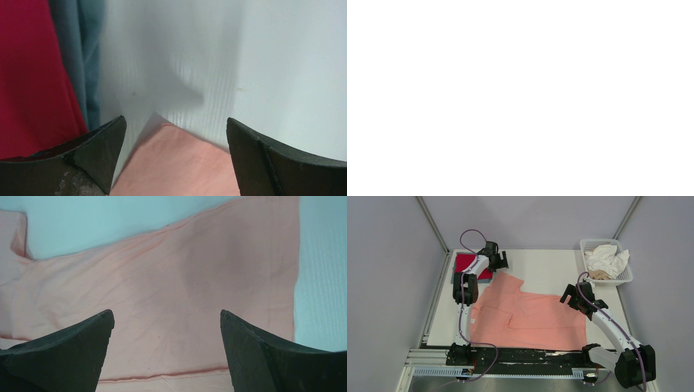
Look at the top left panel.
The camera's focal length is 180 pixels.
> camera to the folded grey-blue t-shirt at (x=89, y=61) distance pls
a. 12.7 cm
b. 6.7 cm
a. 12.7 cm
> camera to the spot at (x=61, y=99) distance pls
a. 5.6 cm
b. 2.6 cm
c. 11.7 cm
c. 11.7 cm
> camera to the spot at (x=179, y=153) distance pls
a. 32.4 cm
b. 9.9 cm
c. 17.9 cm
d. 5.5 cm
c. 17.9 cm
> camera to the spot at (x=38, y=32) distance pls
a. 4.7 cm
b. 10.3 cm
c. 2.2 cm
b. 10.3 cm
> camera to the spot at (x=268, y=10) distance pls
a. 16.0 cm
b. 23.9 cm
a. 16.0 cm
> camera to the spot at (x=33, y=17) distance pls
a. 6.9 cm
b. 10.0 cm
b. 10.0 cm
